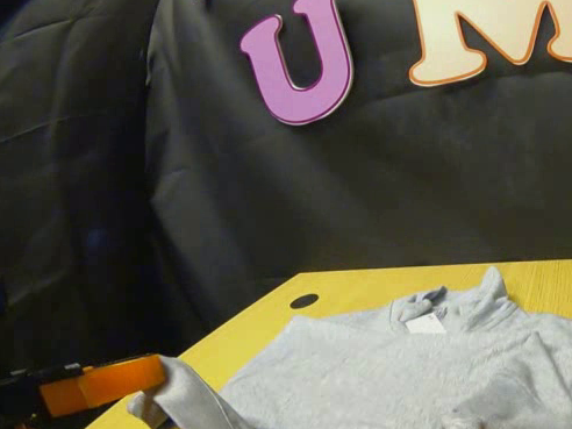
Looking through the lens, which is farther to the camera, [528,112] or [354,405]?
[528,112]

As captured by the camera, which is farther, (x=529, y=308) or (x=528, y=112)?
(x=528, y=112)

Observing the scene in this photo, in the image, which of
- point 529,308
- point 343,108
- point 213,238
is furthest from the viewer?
point 213,238

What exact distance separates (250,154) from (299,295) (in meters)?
0.372

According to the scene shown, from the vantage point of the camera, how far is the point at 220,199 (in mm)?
935

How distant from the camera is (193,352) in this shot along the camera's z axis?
1.992 ft

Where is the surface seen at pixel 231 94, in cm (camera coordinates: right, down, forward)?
(-15.6, -31.4, 83.9)

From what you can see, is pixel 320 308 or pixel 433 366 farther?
pixel 320 308

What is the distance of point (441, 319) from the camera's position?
15.54 inches

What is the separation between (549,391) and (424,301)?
23.4 centimetres

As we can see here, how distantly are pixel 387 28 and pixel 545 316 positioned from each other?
577mm

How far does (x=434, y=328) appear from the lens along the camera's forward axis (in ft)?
1.240

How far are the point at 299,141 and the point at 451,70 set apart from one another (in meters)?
0.330

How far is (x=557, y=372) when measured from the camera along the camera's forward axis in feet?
0.701

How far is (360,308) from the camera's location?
21.49 inches

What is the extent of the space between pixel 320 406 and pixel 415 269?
40.3cm

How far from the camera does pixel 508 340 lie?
284 mm

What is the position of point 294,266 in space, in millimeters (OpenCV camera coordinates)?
(19, 133, 848)

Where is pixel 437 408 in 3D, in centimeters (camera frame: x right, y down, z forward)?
(10.8, 17.3, 23.6)

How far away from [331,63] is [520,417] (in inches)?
26.60

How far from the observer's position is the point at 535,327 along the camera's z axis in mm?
303

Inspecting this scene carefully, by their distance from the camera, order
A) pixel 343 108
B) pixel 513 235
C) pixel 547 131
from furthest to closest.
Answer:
pixel 343 108, pixel 513 235, pixel 547 131

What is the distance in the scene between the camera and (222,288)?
99.3cm
